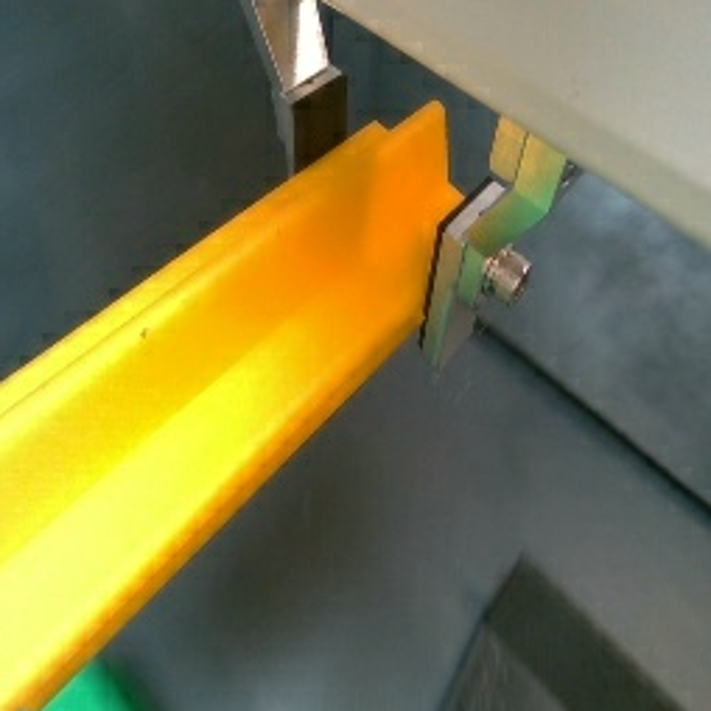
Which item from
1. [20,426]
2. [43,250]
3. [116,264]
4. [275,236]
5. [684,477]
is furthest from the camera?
[684,477]

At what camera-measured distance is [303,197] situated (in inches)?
5.21

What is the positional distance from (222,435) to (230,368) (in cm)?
1.5

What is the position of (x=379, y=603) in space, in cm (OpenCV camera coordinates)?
(1.4, 11.2, 26.4)

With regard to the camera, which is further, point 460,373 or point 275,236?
point 460,373

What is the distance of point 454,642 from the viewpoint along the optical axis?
25.7 cm

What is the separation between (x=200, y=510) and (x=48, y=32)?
24.9cm

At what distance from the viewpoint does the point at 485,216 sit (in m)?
0.111

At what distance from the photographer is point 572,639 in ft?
0.771

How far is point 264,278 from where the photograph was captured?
0.410 feet

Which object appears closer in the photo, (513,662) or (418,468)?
(513,662)

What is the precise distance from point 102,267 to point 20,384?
0.565 ft

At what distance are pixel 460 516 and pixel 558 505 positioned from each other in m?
0.069

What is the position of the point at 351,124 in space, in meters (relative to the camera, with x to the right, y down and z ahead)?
(-0.004, -0.147, 0.373)

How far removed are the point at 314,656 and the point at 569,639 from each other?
5.51 inches

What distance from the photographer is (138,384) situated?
0.358 ft

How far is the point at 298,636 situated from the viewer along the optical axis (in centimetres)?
25.2

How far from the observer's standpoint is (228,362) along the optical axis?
12.1cm

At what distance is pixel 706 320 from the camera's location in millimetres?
295

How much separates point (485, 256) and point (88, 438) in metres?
0.103

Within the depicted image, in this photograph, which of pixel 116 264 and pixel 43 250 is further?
pixel 116 264

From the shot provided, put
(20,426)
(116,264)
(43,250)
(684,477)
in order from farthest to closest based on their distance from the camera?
(684,477) → (116,264) → (43,250) → (20,426)

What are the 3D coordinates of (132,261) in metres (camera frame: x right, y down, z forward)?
(-0.140, -0.044, 0.271)
